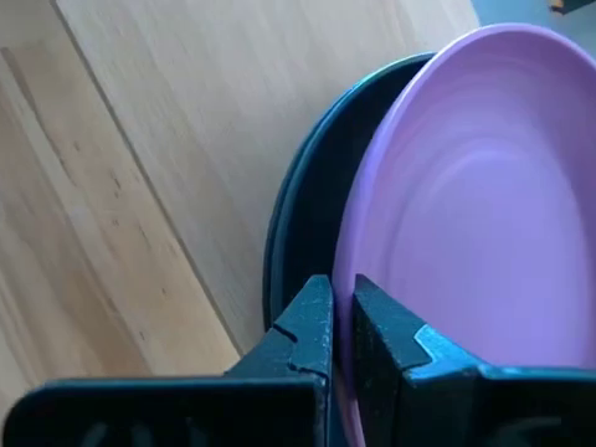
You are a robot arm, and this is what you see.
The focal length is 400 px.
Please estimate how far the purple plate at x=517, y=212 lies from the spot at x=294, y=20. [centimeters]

12.2 centimeters

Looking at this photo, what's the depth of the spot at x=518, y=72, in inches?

5.6 inches

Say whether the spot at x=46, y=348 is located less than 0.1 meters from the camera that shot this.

no

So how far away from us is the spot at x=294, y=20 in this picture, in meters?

0.175 meters

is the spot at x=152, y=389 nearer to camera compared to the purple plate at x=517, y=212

yes

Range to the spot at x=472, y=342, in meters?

0.139 meters

